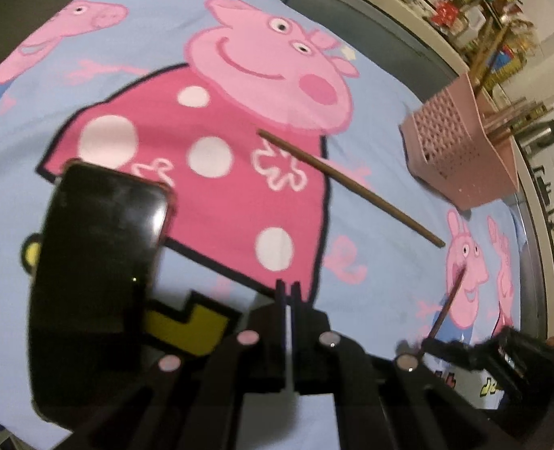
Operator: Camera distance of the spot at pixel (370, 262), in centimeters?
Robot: 18.8 centimeters
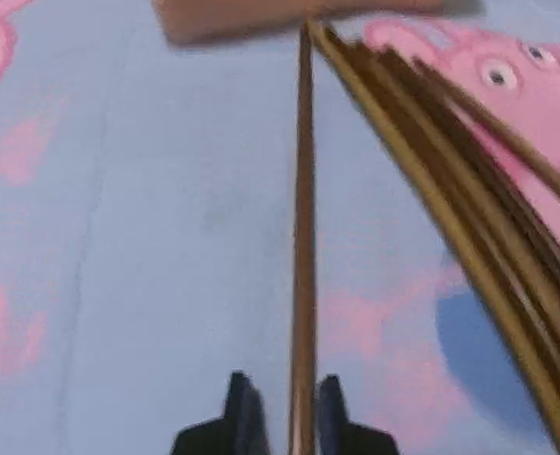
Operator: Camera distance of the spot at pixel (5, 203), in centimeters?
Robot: 15.8 centimeters
